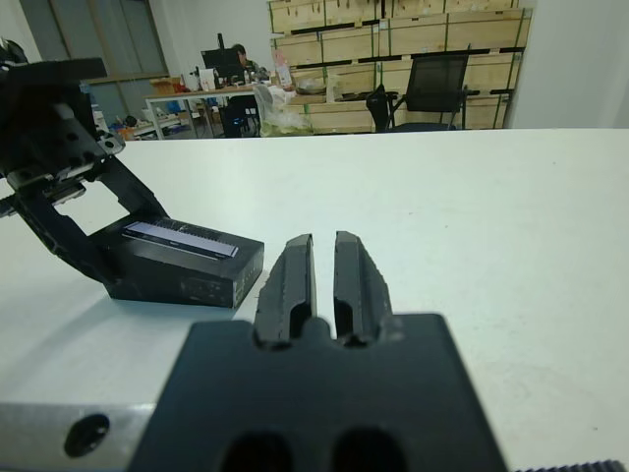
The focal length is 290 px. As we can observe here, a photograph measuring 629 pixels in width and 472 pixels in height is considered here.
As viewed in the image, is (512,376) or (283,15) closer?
(512,376)

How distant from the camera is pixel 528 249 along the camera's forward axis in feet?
0.773

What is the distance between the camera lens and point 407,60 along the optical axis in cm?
245.1

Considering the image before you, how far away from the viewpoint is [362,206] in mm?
330

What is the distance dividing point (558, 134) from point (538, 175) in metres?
0.242

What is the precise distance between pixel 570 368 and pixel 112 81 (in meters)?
5.201

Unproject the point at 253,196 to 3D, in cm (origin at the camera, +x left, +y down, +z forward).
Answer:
(9.5, -7.5, 38.8)

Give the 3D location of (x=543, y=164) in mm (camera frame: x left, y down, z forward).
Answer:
(-298, -120, 395)

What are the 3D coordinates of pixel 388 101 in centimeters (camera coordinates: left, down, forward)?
(-48.8, -115.1, 223.0)

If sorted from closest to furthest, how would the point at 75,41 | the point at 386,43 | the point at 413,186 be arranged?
the point at 413,186, the point at 386,43, the point at 75,41

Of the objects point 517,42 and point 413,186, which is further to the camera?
point 517,42

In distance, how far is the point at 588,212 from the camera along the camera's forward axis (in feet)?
0.909

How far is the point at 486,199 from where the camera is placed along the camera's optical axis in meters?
0.321

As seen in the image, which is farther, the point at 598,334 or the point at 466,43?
the point at 466,43

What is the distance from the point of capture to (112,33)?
3669 mm

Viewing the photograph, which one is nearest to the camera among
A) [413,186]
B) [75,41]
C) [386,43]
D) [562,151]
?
[413,186]

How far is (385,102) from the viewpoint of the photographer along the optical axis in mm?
2205

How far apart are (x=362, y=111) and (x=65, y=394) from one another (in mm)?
2770

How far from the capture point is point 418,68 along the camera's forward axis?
7.204ft

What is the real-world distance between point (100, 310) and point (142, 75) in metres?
5.253

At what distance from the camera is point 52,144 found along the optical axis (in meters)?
0.180

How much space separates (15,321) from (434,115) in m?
2.684

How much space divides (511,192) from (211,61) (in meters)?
4.255
